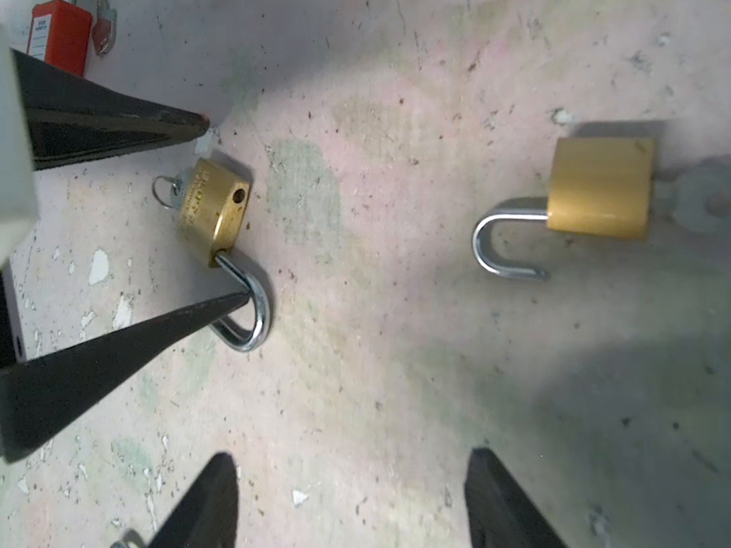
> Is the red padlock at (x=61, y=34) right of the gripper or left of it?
Left
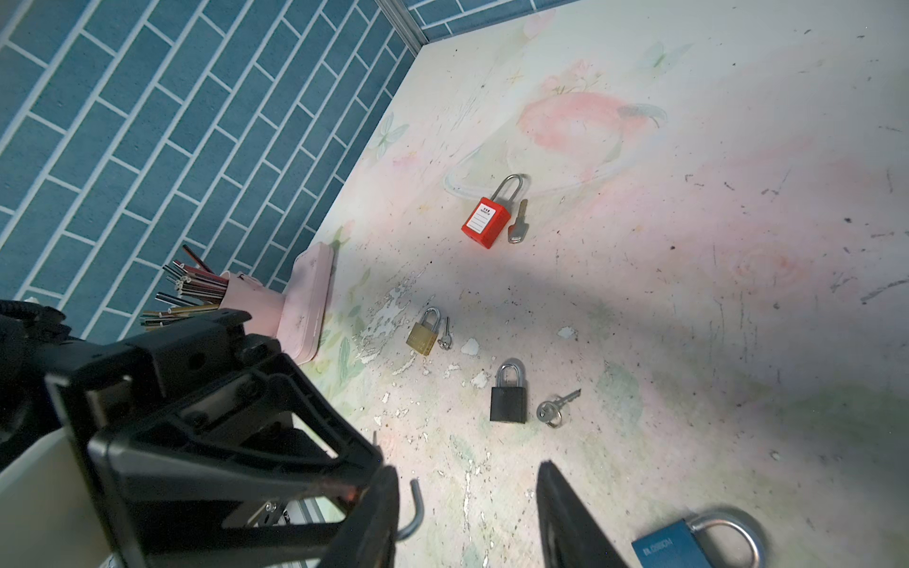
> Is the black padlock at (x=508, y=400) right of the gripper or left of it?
Right
